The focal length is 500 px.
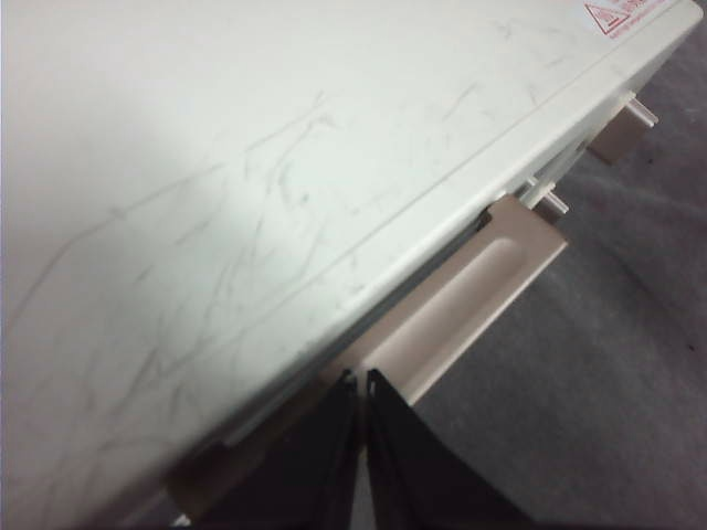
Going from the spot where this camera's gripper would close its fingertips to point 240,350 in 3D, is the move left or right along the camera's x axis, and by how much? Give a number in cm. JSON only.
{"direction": "left", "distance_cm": 2.9}

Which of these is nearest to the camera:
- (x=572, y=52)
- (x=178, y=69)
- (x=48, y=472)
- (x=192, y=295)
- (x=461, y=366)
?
(x=48, y=472)

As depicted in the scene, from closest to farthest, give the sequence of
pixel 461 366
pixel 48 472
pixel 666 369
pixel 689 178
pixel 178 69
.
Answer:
1. pixel 48 472
2. pixel 178 69
3. pixel 461 366
4. pixel 666 369
5. pixel 689 178

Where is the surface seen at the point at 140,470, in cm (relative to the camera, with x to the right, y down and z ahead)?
(-4.5, 4.2, 10.3)

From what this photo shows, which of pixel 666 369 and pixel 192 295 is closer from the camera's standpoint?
pixel 192 295

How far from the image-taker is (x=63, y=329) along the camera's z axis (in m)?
0.112

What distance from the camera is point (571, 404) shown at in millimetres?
350

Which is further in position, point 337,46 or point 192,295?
point 337,46

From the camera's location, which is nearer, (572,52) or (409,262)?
(409,262)

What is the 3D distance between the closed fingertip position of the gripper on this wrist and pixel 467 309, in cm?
4.1

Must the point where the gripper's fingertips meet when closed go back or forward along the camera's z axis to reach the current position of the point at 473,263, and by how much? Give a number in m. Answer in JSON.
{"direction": "forward", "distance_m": 0.031}

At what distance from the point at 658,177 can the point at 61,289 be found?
1.662 feet

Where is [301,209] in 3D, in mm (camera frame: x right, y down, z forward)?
(-17, -15, 136)

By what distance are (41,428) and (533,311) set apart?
1.109ft

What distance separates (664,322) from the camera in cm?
39.6

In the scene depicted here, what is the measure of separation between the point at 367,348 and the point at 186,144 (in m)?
0.075

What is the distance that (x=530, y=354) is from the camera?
0.362 m

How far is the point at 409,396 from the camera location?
0.130 metres

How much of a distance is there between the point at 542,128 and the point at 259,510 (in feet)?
0.481

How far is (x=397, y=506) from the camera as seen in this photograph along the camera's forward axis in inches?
2.99

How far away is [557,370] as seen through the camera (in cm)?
36.0

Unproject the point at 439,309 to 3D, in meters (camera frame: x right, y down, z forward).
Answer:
(0.022, 0.013, 0.144)

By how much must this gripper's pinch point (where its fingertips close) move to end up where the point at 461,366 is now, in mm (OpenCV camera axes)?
(68, 40, 225)

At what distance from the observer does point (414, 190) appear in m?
0.146

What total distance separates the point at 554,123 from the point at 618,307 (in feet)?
0.904

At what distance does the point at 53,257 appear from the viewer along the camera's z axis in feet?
0.390

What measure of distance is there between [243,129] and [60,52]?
5.9 cm
